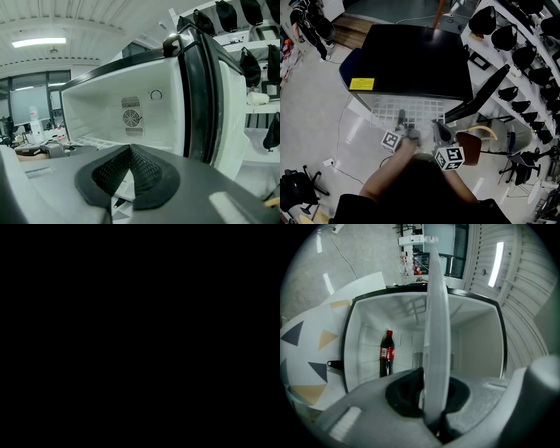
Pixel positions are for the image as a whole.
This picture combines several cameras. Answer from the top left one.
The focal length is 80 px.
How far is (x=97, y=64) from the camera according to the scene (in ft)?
10.30

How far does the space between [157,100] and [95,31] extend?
8.526ft

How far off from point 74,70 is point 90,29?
7.164 feet

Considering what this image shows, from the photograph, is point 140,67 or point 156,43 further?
point 156,43

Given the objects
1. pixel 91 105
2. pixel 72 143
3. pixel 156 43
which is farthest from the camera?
pixel 156 43

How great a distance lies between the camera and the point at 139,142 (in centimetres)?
42.8

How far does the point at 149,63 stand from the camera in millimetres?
145

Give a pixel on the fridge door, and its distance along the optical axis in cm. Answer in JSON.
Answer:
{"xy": [205, 84], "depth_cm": 8.7}

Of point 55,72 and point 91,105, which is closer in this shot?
point 91,105

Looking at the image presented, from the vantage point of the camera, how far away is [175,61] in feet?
0.43

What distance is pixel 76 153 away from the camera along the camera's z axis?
0.15 meters

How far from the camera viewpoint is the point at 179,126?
0.498 feet

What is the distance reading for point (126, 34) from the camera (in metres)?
1.79

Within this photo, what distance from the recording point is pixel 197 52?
3.16 inches

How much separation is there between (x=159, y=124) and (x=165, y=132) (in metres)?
0.04

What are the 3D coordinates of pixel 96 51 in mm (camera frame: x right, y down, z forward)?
(-1562, -2188, 2412)

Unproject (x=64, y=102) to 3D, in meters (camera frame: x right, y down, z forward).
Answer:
(-0.296, -0.030, 0.263)

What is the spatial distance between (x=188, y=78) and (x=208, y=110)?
0.05m
